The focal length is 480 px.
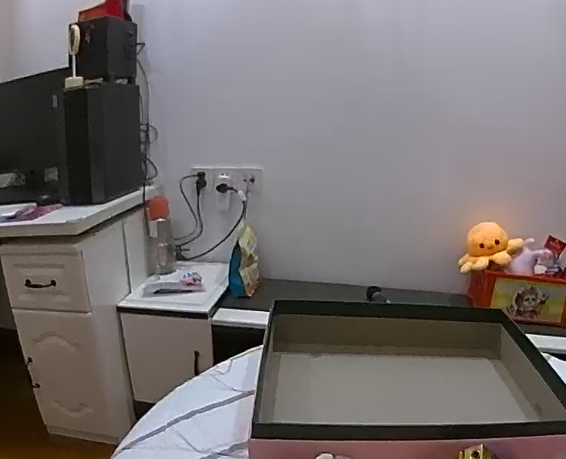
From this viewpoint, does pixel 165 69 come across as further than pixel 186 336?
Yes

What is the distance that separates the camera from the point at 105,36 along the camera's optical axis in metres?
1.31

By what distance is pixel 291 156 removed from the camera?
1580 mm

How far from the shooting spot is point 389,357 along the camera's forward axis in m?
0.52

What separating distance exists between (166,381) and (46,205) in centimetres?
69.6

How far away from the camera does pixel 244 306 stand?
1.44 metres

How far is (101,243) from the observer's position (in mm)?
1295

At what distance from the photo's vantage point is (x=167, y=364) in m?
1.40

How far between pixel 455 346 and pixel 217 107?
1261 millimetres

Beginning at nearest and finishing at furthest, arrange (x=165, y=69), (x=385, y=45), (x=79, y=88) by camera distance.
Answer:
(x=79, y=88)
(x=385, y=45)
(x=165, y=69)

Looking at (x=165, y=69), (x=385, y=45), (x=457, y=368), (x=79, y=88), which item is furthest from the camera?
(x=165, y=69)

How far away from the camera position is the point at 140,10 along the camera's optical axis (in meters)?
1.53

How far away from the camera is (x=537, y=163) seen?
1443mm

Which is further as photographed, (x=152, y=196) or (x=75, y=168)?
(x=152, y=196)

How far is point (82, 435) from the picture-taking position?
1.36m

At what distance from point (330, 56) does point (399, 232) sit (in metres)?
0.63

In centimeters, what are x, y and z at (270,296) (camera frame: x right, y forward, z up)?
(-4.1, 151.3, -21.5)

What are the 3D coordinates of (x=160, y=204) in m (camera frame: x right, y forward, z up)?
(-0.410, 1.566, 0.094)

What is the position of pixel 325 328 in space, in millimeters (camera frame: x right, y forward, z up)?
(49, 539, -114)

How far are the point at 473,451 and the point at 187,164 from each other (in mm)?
1488

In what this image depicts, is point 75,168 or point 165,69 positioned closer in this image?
point 75,168

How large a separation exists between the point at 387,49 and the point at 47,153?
119.4 centimetres

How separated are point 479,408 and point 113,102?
1.34 m
